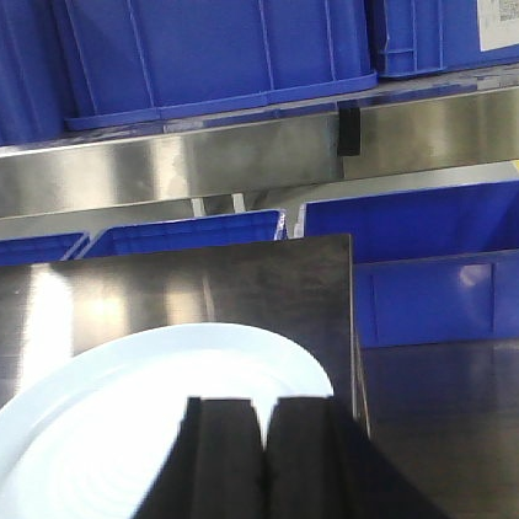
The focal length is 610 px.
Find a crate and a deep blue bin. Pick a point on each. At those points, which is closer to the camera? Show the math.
Crate: pixel (146, 60), depth ≈ 68.5 cm
Deep blue bin: pixel (253, 226), depth ≈ 124.2 cm
Comparison: 68.5 < 124.2
Closer to the camera: crate
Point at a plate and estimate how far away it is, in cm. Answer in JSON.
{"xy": [57, 474], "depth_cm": 31.4}
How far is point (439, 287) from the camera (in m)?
1.042
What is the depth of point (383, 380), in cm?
103.3
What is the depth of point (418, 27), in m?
0.647
